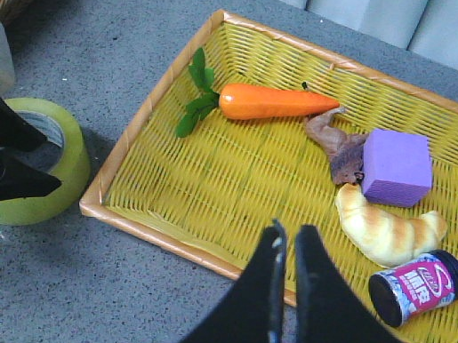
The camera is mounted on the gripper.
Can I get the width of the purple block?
around 2.7 inches
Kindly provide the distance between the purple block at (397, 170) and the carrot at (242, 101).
around 7.1 inches
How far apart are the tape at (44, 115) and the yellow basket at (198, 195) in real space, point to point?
around 6.3 inches
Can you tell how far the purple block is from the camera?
around 17.2 inches
